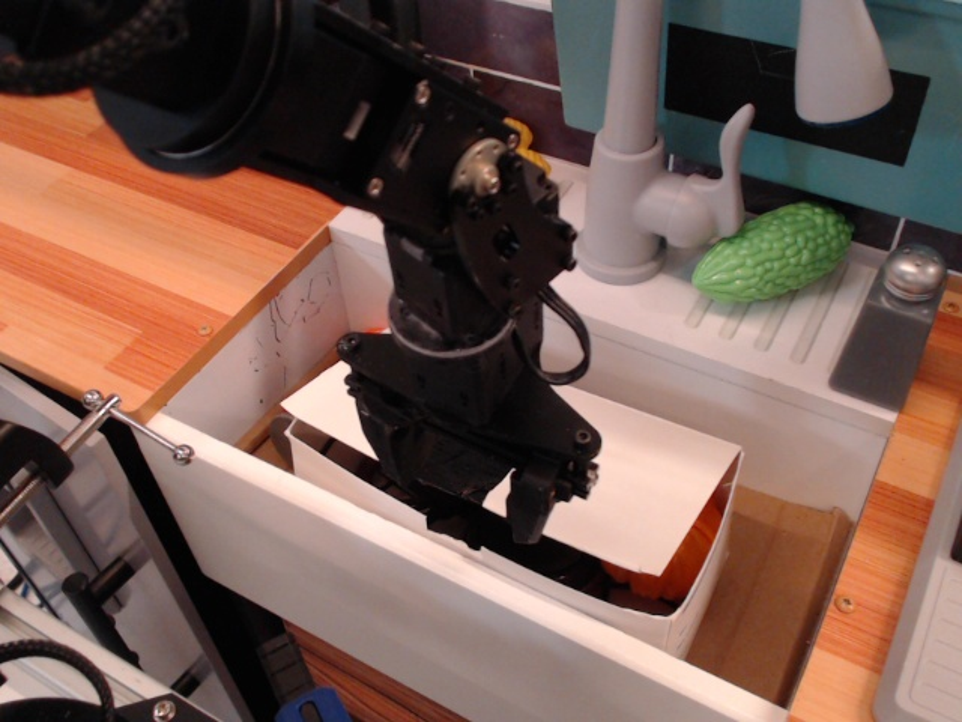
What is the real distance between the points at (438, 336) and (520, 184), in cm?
6.2
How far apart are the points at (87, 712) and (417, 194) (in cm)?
17.8
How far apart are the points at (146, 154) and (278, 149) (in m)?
0.026
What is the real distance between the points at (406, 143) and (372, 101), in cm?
1.2
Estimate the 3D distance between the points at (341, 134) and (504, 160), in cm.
4.9
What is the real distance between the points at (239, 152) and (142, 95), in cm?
1.9
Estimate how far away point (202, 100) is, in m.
0.156
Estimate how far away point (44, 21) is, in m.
0.130
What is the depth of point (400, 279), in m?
0.271
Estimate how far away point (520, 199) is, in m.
0.236
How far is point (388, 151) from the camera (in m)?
0.197
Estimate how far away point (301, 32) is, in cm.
15.6
